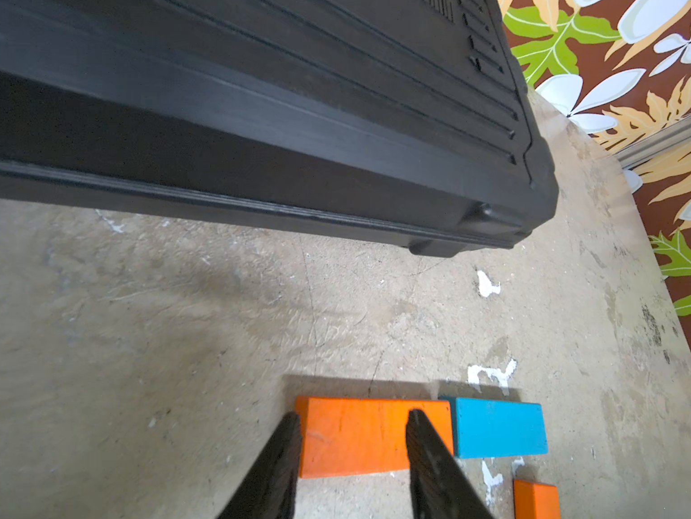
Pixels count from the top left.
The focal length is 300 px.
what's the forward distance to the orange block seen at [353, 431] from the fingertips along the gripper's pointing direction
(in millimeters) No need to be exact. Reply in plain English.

The remaining forward travel before the fingers are even with the orange block seen at [353, 431] is 27 millimeters.

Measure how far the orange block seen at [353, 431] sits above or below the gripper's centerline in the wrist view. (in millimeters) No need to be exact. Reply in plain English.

In the gripper frame, the orange block seen at [353, 431]'s up/down displacement from the approach line is 41 millimeters down.

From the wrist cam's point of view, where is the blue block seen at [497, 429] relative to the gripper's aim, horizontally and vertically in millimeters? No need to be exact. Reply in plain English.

Along its own axes, the gripper should go toward the blue block seen at [497, 429] by 86 millimeters right and 85 millimeters down.

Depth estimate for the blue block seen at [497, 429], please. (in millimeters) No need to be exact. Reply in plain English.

The distance from the camera to the blue block seen at [497, 429] is 187 millimeters.

